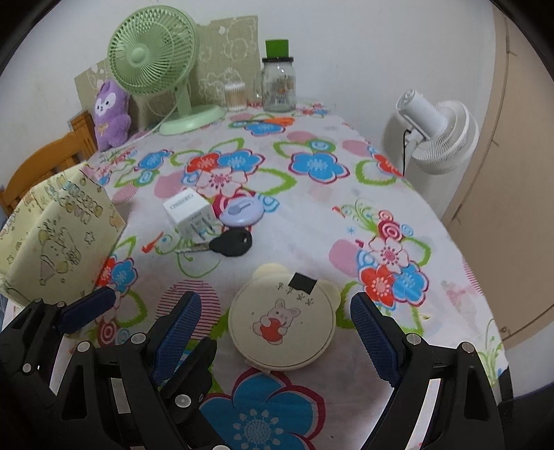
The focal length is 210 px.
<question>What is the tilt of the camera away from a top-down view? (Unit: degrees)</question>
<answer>44</answer>
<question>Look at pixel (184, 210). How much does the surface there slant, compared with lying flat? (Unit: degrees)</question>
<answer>1</answer>
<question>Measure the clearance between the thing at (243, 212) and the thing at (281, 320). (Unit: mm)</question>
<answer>52</answer>
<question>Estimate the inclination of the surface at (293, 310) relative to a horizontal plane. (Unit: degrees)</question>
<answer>1</answer>
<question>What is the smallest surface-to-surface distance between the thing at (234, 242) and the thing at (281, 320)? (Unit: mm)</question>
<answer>26</answer>
